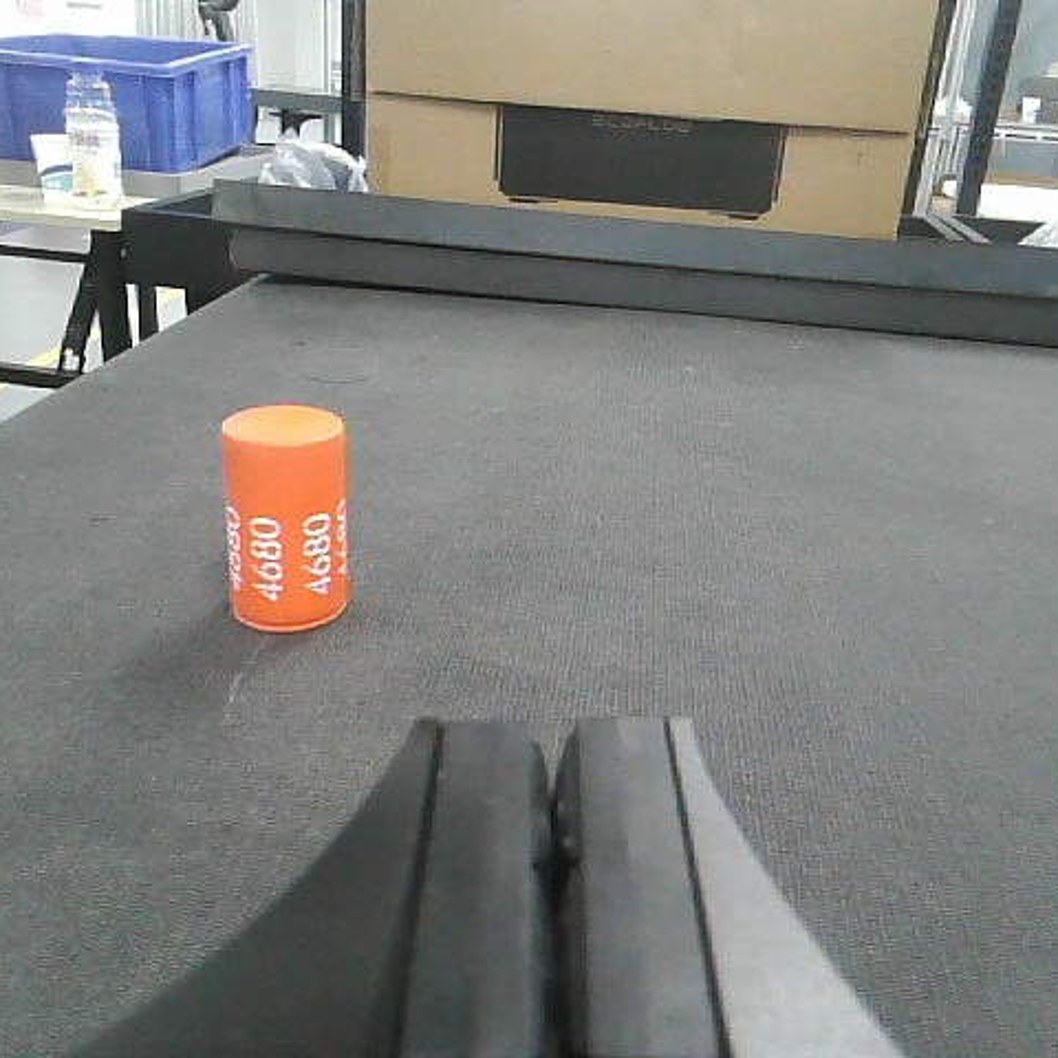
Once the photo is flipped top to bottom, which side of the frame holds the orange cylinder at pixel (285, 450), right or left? left
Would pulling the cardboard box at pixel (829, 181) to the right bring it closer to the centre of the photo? no
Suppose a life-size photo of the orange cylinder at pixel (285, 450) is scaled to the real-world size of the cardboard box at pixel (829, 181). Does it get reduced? no
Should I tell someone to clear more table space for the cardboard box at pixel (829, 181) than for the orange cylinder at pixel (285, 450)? yes
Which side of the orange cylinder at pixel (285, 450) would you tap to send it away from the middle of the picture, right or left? right
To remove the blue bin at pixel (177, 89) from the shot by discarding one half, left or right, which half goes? left
